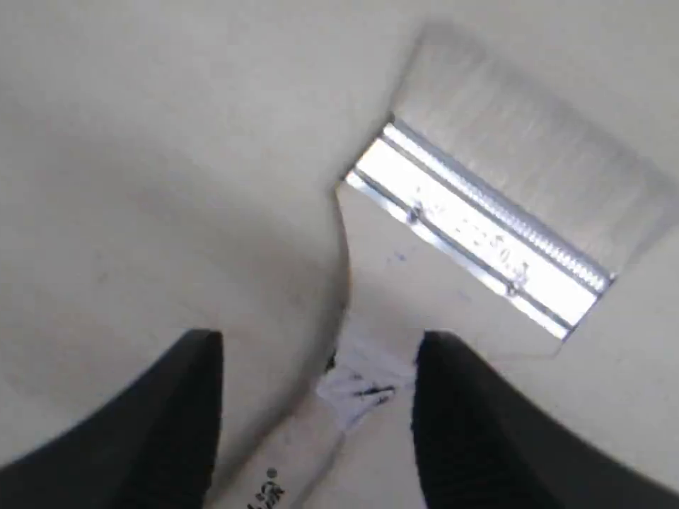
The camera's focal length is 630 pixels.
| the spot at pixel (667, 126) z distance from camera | 8.8 in |
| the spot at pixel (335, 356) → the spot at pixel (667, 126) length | 5.5 in |
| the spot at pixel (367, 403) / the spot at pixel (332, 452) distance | 0.9 in |
